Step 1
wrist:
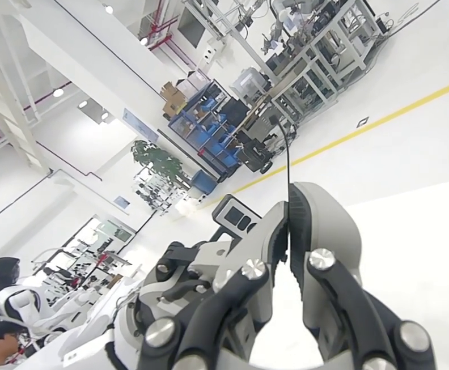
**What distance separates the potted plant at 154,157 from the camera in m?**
6.01 m

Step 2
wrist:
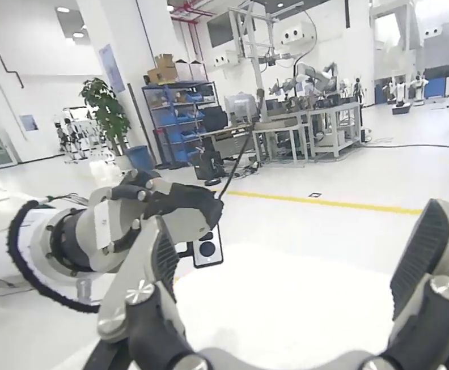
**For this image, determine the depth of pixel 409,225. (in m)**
1.66 m

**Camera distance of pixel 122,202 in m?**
0.23 m

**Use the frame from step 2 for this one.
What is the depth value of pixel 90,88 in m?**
5.61 m

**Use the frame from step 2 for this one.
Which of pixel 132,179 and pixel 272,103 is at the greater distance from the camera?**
pixel 272,103

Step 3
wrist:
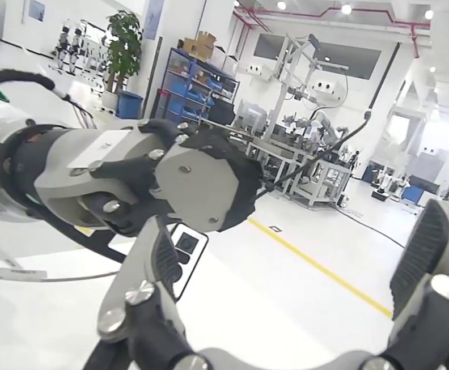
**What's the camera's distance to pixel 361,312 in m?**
1.69 m

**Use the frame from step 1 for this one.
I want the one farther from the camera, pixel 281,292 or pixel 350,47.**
pixel 350,47

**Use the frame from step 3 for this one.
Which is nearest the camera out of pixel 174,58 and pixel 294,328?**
pixel 294,328

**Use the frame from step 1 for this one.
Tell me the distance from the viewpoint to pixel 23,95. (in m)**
6.50 m

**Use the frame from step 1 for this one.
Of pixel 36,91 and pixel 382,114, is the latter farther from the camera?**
no

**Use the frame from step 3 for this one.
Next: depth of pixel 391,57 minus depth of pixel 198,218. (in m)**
5.25 m

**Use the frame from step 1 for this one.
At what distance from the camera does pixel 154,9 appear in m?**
6.52 m

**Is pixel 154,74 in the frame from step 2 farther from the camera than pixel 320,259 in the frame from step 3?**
yes

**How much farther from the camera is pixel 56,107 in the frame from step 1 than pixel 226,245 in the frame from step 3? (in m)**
4.95 m

